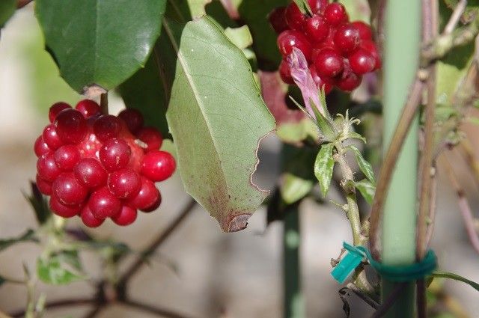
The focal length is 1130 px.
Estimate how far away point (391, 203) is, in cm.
24.0
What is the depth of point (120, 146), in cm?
27.2
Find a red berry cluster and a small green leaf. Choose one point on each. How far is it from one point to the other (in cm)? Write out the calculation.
Red berry cluster: pixel (100, 164), depth ≈ 27.5 cm
Small green leaf: pixel (324, 167), depth ≈ 25.5 cm
Gap in the image plane ≈ 5.3 cm
Depth gap = 27.5 − 25.5 = 2.0 cm
Straight-line distance = √(gap in the image plane² + depth gap²) = √(5.3² + 2.0²) = 5.7 cm
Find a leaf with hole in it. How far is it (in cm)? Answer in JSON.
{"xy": [215, 121], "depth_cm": 26.8}
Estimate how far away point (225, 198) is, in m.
0.262
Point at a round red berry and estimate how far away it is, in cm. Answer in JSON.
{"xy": [71, 126], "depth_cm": 27.3}
